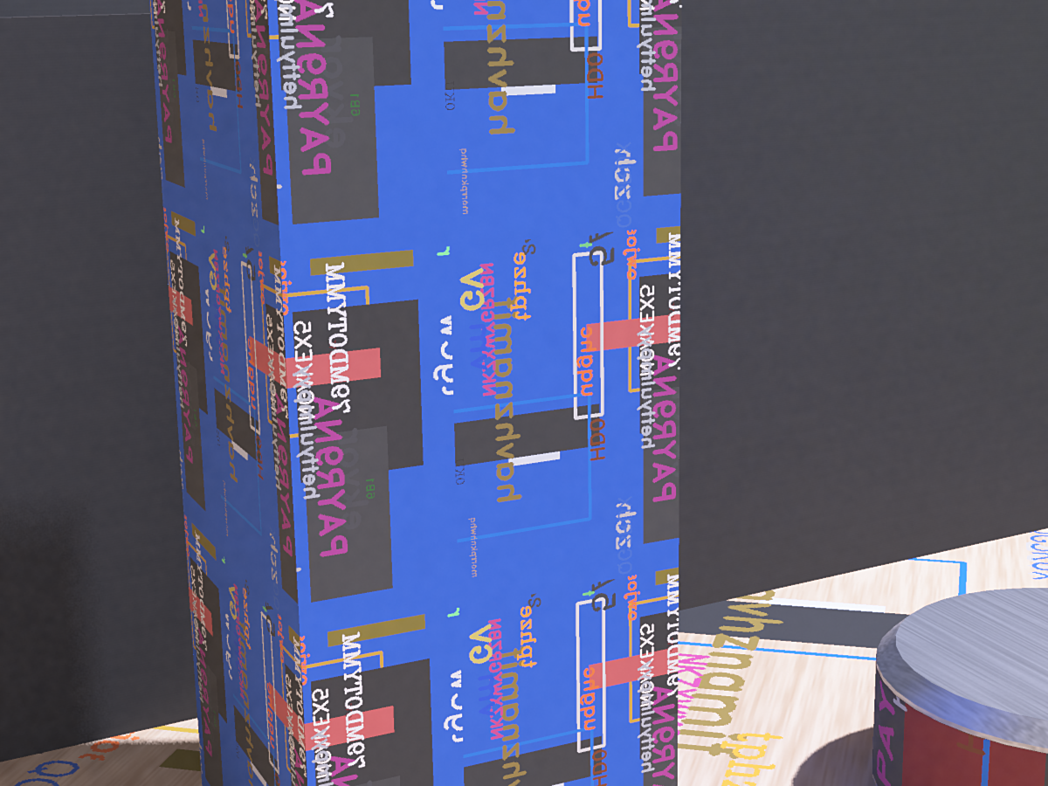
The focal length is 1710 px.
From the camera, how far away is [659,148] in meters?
0.30

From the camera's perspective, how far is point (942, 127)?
1.638 feet

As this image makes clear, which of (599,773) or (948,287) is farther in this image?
(948,287)

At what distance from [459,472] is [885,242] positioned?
9.31 inches

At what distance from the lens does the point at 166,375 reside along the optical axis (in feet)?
1.32

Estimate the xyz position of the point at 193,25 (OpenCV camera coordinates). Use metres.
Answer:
(-0.060, -0.066, 0.309)

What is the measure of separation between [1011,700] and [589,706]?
0.09m

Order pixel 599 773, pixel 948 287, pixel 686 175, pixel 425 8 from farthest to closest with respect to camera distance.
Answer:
pixel 948 287 > pixel 686 175 > pixel 599 773 > pixel 425 8

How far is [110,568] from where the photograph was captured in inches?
15.93

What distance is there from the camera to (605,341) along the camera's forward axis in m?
0.31

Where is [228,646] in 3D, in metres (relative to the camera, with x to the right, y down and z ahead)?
(-0.059, 0.050, 0.340)

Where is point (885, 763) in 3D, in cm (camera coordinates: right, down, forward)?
(7.7, 7.9, 36.5)

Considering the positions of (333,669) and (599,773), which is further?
(599,773)

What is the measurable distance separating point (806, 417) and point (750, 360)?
28 mm

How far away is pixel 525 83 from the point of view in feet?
0.95

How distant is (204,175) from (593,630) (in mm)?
111

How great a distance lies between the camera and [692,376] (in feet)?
1.56

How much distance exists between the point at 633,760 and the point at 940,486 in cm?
22.9

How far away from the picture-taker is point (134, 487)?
40.3 cm

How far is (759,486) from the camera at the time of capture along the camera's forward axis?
1.620 feet

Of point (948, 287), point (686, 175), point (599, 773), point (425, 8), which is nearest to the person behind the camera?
point (425, 8)

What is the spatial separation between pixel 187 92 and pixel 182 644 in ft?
0.51
